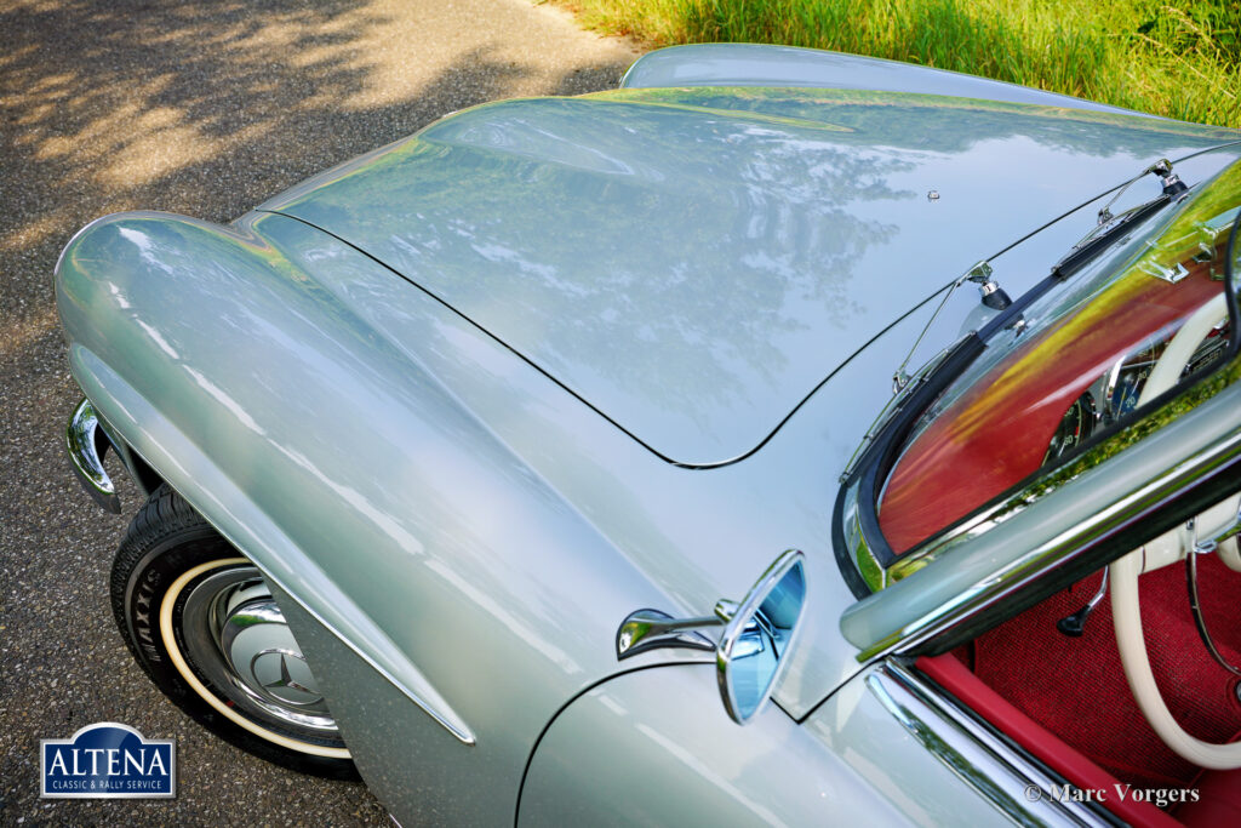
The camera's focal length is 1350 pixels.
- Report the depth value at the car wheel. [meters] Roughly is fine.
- 2.3 meters
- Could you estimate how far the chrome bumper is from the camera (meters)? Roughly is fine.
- 2.3 meters
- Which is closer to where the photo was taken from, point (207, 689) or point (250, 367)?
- Point (250, 367)
